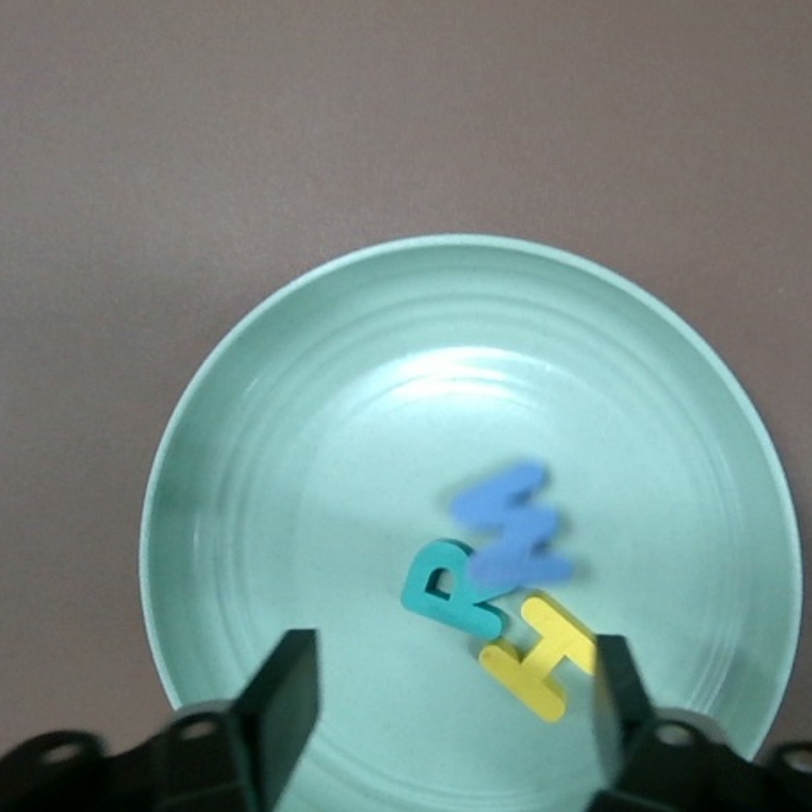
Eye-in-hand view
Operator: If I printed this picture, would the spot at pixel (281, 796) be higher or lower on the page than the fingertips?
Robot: lower
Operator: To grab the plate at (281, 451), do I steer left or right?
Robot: left
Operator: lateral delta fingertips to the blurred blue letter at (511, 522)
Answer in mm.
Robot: 14 mm to the right
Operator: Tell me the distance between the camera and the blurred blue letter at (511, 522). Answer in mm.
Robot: around 216 mm
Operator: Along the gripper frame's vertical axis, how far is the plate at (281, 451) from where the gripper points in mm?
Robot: 47 mm up
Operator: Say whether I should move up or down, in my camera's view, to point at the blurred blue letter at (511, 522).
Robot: up
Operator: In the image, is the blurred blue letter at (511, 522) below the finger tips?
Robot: no
